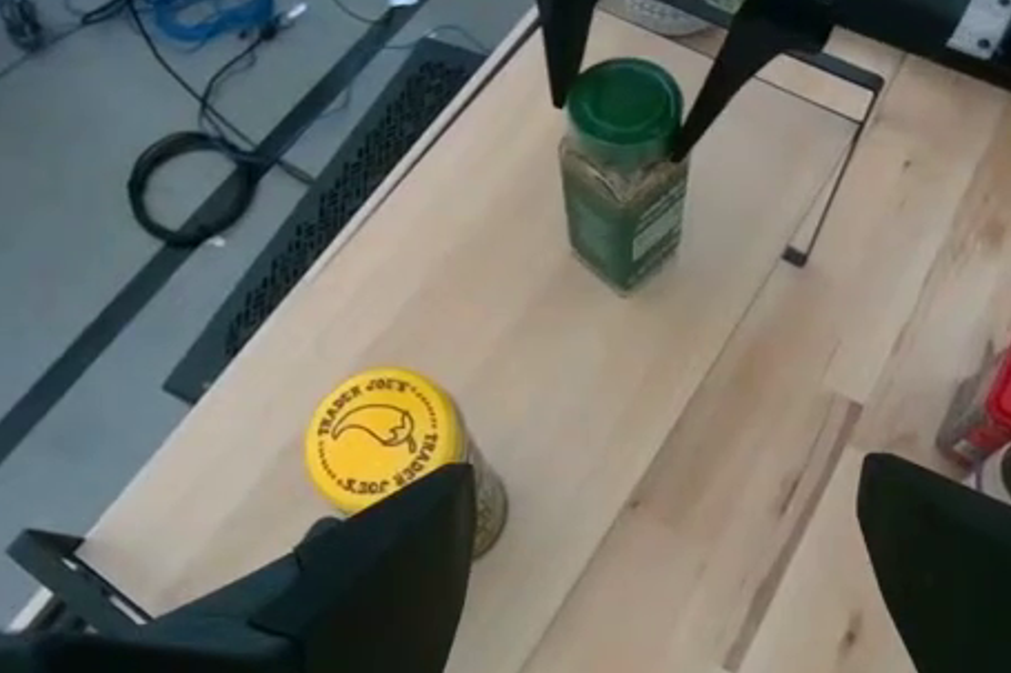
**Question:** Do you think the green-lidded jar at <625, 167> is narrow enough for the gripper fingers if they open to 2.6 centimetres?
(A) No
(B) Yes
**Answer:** (A)

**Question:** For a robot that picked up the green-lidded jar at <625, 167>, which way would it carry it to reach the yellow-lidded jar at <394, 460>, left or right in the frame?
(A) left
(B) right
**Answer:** (A)

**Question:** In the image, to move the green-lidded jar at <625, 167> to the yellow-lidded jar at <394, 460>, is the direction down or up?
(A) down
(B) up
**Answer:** (A)

